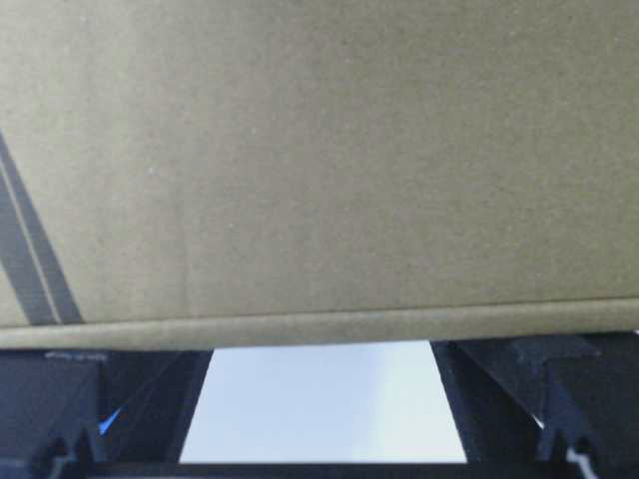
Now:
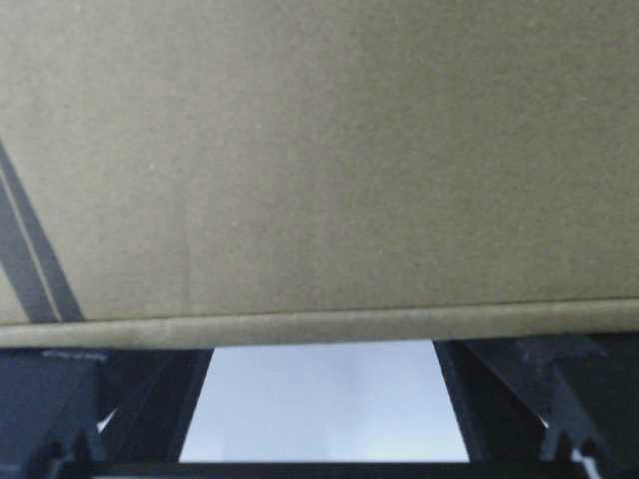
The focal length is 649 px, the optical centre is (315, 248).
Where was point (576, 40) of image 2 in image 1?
out of view
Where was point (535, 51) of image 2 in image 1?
out of view
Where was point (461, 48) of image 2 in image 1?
out of view
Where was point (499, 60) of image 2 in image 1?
out of view
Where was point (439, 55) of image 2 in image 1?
out of view
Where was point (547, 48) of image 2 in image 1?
out of view
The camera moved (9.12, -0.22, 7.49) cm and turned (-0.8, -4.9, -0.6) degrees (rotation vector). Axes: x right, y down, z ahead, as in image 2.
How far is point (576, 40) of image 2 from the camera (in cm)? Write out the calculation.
In image 1: out of view, so can't triangulate
Depth ≈ 7.8 cm
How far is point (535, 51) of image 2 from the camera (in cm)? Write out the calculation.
In image 1: out of view, so can't triangulate
Depth ≈ 7.9 cm
